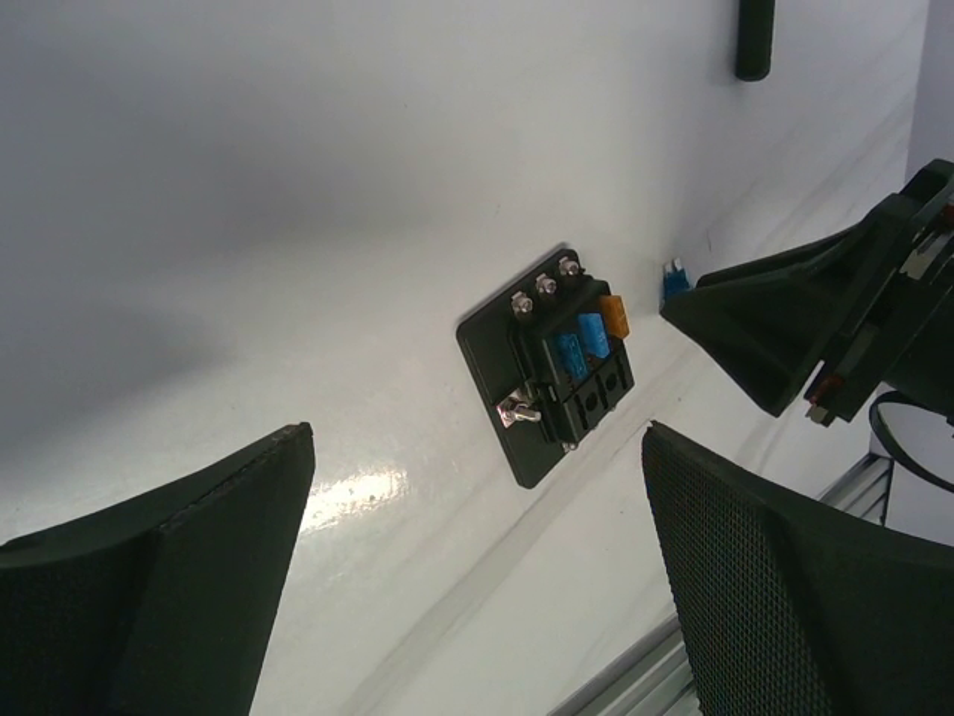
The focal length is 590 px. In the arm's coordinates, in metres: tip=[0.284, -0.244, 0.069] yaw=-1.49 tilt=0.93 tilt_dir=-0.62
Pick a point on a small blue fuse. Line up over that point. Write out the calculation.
Small blue fuse: pixel (591, 321)
Going straight down, the gripper lands at: (337, 384)
Gap right in the picture ≈ 0.098 m
Gap up in the picture ≈ 0.015 m
Picture right, in the arm's axes = (cos(yaw), sin(yaw)) = (cos(-1.49), sin(-1.49)) = (0.081, -0.997)
Picture up, in the arm's axes = (-sin(yaw), cos(yaw)) = (0.997, 0.081)
Move = gap right × picture right + gap up × picture up = 0.098 × (0.081, -0.997) + 0.015 × (0.997, 0.081) = (0.023, -0.096) m
Target = tip + move = (0.284, -0.244) + (0.023, -0.096) = (0.307, -0.340) m
Distance to move = √(0.023² + (-0.096)²) = 0.099 m
Lined up already (within 0.02 m)? 0.099 ≥ 0.02, so no
